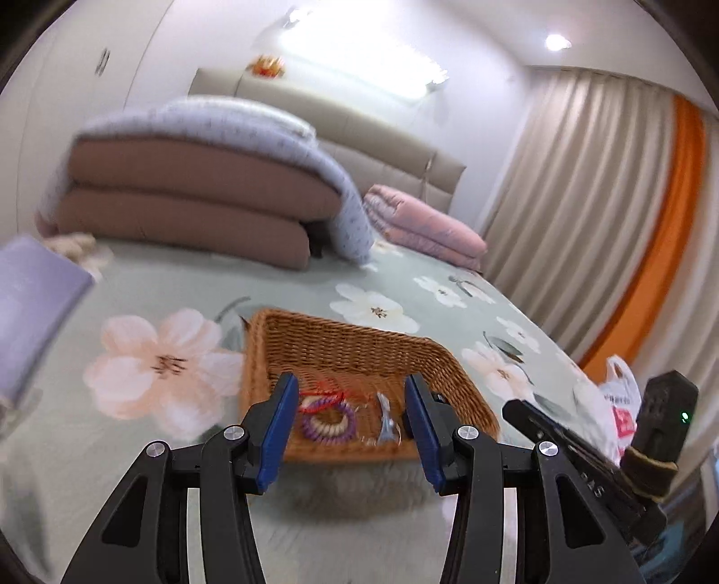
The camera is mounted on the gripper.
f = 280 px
is pixel (440, 537) further away than 0.36 meters from cam

No.

What's the distance to pixel (566, 297) from the camera position?

1.37 meters.

Find the depth of pixel (186, 235).

0.47 meters.

Of pixel (587, 296) and pixel (134, 269), is the latter farther from the camera?

No.

Work out how far pixel (373, 151) is from the camera's viewpoint.

1.53 meters.

Estimate the camera's range to pixel (416, 242).

1.28 meters.

